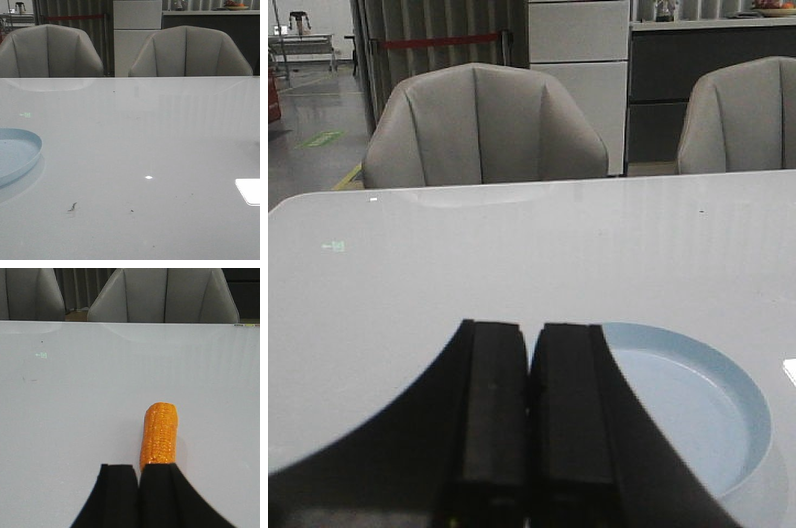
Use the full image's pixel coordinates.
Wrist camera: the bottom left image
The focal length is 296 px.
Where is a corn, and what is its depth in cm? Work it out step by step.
Position in the image: (160, 434)
Edge pixels: (143, 436), (176, 438)
Span in pixels = √((176 − 143)² + (438 − 436)²) = 33 px
Physical span ≈ 3.9 cm
Distance from the camera = focal length × physical span ÷ span in pixels = 296 × 3.9 ÷ 33 = 35.0 cm
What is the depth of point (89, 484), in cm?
33.3
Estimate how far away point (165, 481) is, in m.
0.101
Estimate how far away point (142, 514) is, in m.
0.087
